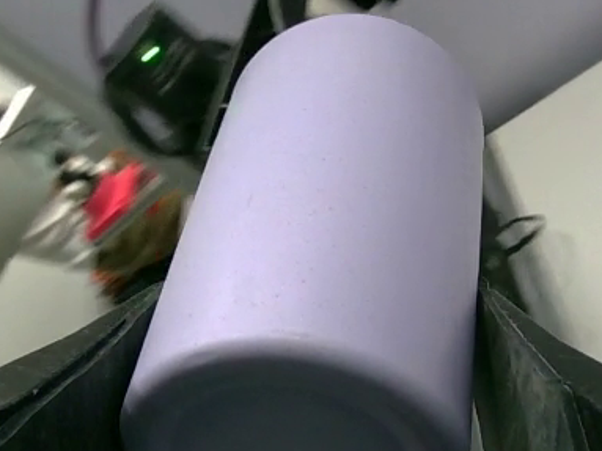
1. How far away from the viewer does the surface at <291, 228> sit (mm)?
Roughly 112 mm.
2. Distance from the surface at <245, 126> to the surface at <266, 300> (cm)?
Looks like 5.2 cm.
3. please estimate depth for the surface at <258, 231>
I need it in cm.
The camera is 11.3 cm from the surface at <258, 231>.
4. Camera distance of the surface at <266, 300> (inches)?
Roughly 4.0 in from the viewpoint.
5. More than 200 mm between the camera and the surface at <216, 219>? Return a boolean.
False
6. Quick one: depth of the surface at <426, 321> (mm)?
Close to 106 mm.
